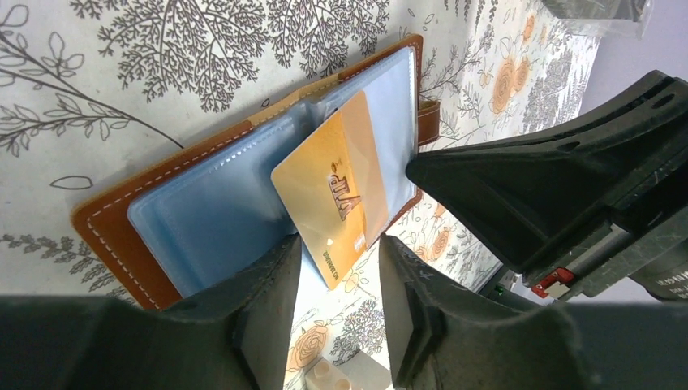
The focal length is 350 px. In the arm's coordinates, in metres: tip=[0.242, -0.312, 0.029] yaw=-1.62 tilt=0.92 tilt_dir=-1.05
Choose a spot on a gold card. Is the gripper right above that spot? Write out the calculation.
Gold card: pixel (328, 176)
Where the gripper would land: (327, 236)
Gap right in the image ≈ 0.000 m
Gap up in the image ≈ 0.029 m
Image right, in the arm's axes = (cos(yaw), sin(yaw)) = (cos(-1.62), sin(-1.62)) = (-0.049, -0.999)
Image up, in the arm's axes = (-sin(yaw), cos(yaw)) = (0.999, -0.049)
Move = gap right * image right + gap up * image up = 0.000 * (-0.049, -0.999) + 0.029 * (0.999, -0.049) = (0.029, -0.001) m
Target = tip + move = (0.242, -0.312) + (0.029, -0.001) = (0.271, -0.313) m
Distance to move = sqrt(0.029^2 + (-0.001)^2) = 0.029 m
Lined up (within 0.02 m)? 0.029 >= 0.02, so no
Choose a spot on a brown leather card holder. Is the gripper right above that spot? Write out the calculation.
Brown leather card holder: pixel (101, 223)
Where the gripper would land: (327, 236)
Gap right in the image ≈ -0.077 m
Gap up in the image ≈ 0.034 m
Image right, in the arm's axes = (cos(yaw), sin(yaw)) = (cos(-1.62), sin(-1.62)) = (-0.049, -0.999)
Image up, in the arm's axes = (-sin(yaw), cos(yaw)) = (0.999, -0.049)
Move = gap right * image right + gap up * image up = -0.077 * (-0.049, -0.999) + 0.034 * (0.999, -0.049) = (0.038, 0.075) m
Target = tip + move = (0.242, -0.312) + (0.038, 0.075) = (0.280, -0.237) m
Distance to move = sqrt(0.038^2 + 0.075^2) = 0.084 m
Lined up (within 0.02 m)? 0.084 >= 0.02, so no
